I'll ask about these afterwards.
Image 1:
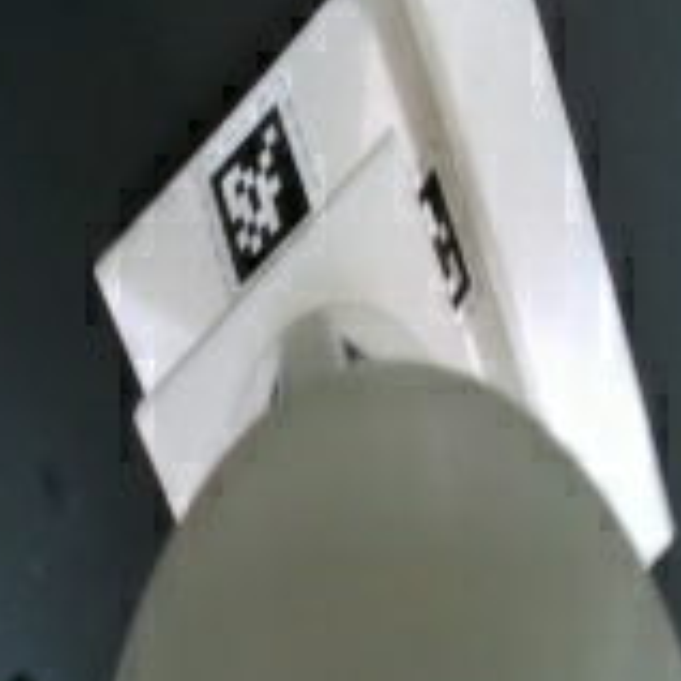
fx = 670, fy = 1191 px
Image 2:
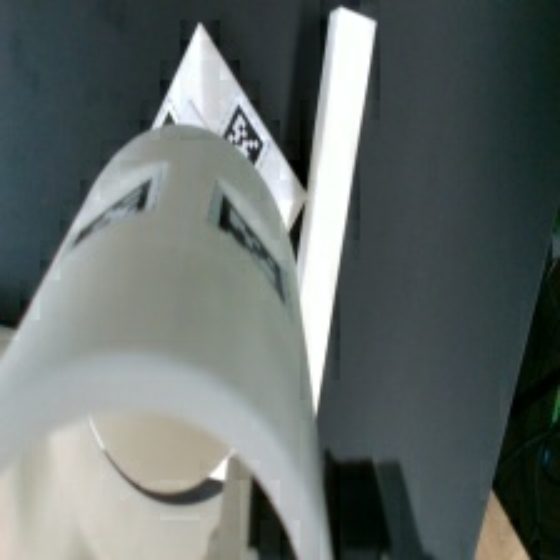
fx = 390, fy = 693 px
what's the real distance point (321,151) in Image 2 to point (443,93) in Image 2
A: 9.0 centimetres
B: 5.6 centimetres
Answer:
A
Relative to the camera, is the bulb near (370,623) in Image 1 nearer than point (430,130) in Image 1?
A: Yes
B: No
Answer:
A
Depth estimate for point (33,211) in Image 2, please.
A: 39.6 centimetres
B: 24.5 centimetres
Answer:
B
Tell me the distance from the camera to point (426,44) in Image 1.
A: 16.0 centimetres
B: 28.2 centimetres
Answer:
A
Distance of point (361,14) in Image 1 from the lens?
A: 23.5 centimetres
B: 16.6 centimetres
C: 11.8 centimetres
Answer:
B
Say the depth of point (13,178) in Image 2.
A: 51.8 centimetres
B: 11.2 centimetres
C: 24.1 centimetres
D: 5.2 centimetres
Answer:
C
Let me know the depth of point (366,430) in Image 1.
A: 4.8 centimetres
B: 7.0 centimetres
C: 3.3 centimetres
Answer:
B
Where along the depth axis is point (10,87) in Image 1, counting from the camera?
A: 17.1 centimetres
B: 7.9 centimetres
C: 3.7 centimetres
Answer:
A
